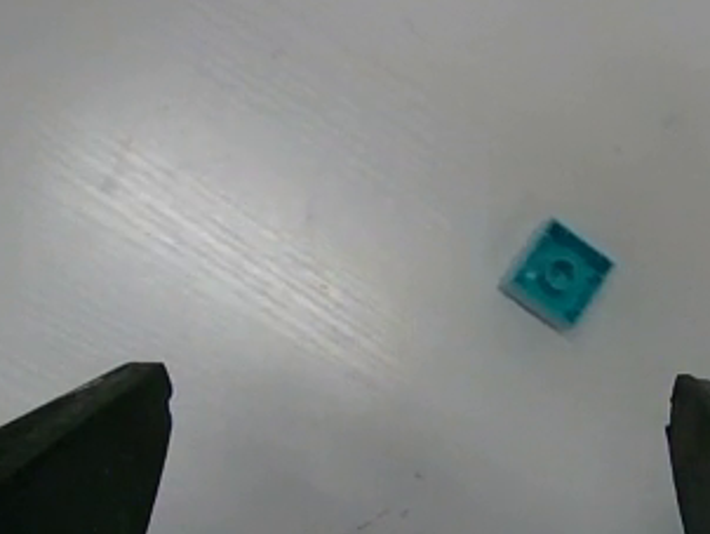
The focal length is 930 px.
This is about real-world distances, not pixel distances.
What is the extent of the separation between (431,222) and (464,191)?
19mm

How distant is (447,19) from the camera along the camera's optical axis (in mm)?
382

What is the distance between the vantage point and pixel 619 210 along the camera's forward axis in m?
0.378

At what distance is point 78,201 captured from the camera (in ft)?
1.205

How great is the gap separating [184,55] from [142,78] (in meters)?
0.019

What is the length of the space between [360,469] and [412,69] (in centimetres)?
16.2

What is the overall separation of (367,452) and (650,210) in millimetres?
154

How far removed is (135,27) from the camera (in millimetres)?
375

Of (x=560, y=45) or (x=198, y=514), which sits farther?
(x=560, y=45)

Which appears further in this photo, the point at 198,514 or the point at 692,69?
the point at 692,69

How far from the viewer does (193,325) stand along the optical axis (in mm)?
365

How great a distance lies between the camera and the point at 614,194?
0.379m

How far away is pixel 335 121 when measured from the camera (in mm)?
376

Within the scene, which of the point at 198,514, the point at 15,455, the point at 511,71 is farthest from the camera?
the point at 511,71

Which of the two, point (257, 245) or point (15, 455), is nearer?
point (15, 455)

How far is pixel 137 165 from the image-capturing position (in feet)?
1.213

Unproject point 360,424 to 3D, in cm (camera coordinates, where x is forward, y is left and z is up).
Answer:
(36.4, -0.3, -6.2)

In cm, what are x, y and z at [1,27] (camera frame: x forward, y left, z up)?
(37.2, 13.5, 9.2)

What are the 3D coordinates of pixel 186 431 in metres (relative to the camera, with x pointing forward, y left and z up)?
(0.361, 0.064, -0.063)

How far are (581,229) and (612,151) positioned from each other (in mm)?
36

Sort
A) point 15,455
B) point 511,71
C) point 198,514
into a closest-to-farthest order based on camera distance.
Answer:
1. point 15,455
2. point 198,514
3. point 511,71

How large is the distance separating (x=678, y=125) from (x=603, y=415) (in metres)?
0.127

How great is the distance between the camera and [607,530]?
0.364 m
